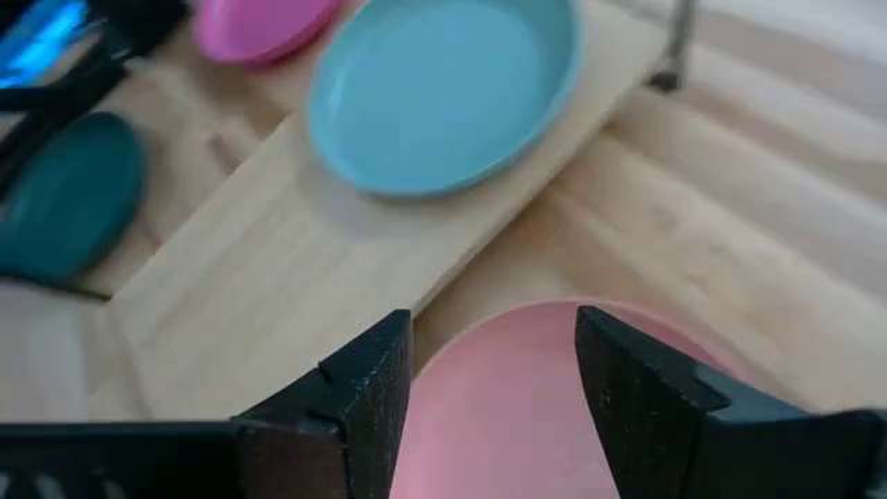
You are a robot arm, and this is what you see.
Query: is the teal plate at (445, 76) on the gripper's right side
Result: No.
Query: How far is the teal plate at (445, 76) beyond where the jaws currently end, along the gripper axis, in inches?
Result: 9 in forward.
